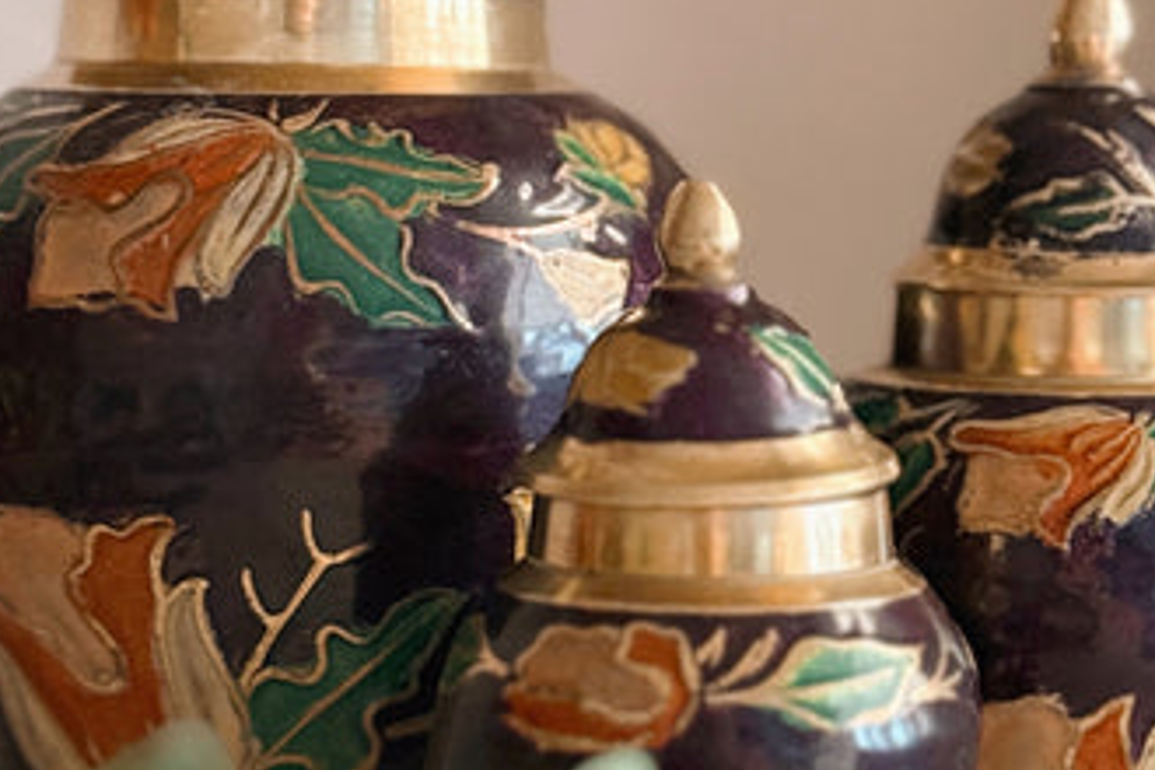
Q: Please estimate how far pixel <495, 334> lies from the brass band on jar @ <306, 5>. (Unit: cm) Digits only.
A: 5.5
Q: Let me know the depth of the brass band on jar @ <306, 5>. (Unit: cm) Digits only.
A: 65.2
Q: Tell me if pixel <467, 565> is nearer to the camera than 32cm. (Y/N)
A: N
Q: Depth to pixel <750, 435>, please. (Unit: cm) Digits only.
A: 60.1
Q: how far away is pixel <729, 386> from pixel <467, 565>
(Unit: cm) Digits only.
A: 6.1
Q: What's the range from the camera to pixel <729, 386>, in cm? Digits only.
A: 60.2
Q: Depth to pixel <495, 334>, please. (Unit: cm) Digits only.
A: 63.9
